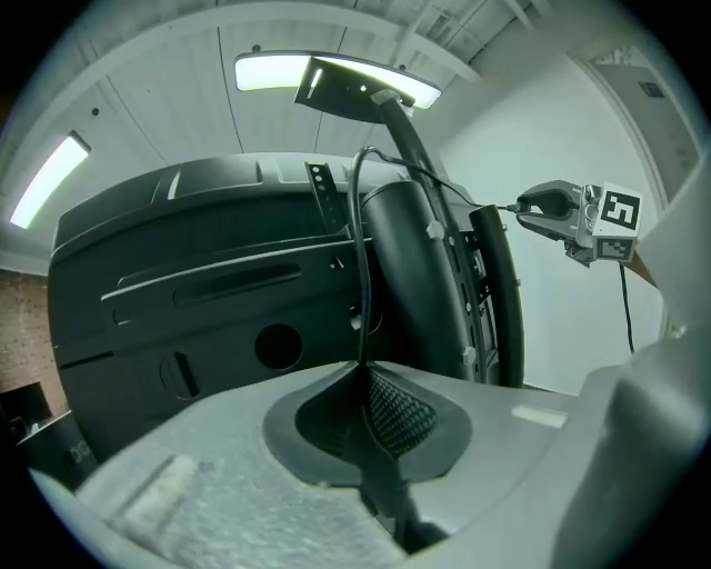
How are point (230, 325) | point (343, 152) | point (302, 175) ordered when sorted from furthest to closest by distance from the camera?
point (343, 152)
point (302, 175)
point (230, 325)

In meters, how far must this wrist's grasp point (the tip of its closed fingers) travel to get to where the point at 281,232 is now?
0.17

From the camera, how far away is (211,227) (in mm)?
152

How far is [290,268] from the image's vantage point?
106 millimetres

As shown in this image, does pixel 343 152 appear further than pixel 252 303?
Yes

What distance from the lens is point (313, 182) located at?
0.19m

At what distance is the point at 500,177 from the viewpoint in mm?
914

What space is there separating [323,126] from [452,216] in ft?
5.62

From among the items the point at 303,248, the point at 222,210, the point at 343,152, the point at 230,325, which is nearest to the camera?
the point at 230,325

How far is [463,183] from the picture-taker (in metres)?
1.22

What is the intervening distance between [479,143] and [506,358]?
158.8cm

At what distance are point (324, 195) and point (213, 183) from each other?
0.15 meters

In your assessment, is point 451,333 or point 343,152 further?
point 343,152

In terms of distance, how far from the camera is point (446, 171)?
52.35 inches

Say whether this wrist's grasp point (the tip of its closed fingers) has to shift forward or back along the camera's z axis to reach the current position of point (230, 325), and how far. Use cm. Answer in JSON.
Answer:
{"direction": "back", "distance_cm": 2.7}

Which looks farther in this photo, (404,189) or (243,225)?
(243,225)

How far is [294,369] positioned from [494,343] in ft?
1.76

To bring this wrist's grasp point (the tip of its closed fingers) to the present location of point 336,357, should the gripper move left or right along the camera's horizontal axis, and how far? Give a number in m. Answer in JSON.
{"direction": "left", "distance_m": 0.024}

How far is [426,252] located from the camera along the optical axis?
0.335ft

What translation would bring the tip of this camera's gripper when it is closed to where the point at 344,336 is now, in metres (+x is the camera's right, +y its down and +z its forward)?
(-0.018, -0.014, 0.006)

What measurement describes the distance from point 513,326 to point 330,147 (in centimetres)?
205.2

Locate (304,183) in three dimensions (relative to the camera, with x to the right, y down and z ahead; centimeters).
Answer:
(-7.8, -14.1, 21.7)

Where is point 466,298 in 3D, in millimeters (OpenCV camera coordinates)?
(141, 23, 199)

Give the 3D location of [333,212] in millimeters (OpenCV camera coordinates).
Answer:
(-30, -82, 192)

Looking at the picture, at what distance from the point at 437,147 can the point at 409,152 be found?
1743mm

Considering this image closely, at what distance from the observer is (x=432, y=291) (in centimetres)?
10.4

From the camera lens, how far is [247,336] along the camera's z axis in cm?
8.7
